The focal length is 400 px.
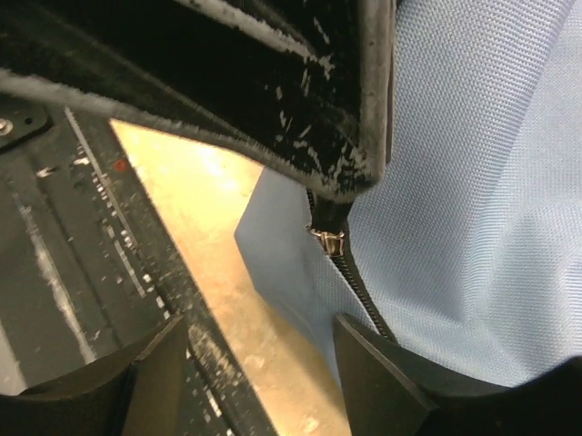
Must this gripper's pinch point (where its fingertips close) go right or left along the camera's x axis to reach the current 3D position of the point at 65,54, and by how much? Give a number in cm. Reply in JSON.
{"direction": "left", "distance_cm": 2.0}

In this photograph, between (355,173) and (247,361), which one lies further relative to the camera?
(247,361)

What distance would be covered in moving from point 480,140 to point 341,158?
0.077 metres

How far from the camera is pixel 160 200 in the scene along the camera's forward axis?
1.012 ft

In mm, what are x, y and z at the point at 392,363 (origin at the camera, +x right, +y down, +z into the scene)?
(23, 33, 89)

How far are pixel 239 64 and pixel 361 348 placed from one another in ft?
0.254

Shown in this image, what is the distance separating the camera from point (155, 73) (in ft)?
0.198

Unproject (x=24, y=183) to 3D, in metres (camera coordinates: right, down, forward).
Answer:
(-0.213, -0.027, 0.300)

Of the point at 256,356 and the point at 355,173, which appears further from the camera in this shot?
the point at 256,356

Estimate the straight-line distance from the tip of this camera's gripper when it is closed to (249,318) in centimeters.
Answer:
15.3

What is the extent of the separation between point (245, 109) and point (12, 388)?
0.311 metres

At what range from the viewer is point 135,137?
318 millimetres

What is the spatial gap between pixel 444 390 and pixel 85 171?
1.031ft

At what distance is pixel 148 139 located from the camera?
0.319m

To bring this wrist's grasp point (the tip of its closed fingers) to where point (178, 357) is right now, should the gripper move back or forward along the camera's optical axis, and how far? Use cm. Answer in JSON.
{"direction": "back", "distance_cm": 2.1}

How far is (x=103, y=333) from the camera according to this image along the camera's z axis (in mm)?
281

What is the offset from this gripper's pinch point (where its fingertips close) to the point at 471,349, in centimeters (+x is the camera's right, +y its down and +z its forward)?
(8.0, 1.3, 0.9)

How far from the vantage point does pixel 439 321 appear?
0.511 feet

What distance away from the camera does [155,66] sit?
0.060 meters

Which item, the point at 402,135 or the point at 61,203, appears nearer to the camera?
the point at 402,135

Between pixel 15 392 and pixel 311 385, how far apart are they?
21.3 centimetres

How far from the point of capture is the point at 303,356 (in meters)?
0.288

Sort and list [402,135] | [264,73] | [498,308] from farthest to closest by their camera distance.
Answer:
[498,308], [402,135], [264,73]

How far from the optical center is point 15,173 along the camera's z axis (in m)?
0.301

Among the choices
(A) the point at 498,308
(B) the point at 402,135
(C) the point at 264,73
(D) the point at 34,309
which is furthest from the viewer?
(D) the point at 34,309

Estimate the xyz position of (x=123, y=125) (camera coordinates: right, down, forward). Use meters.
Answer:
(-0.140, -0.077, 0.320)

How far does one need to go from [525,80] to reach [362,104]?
0.086m
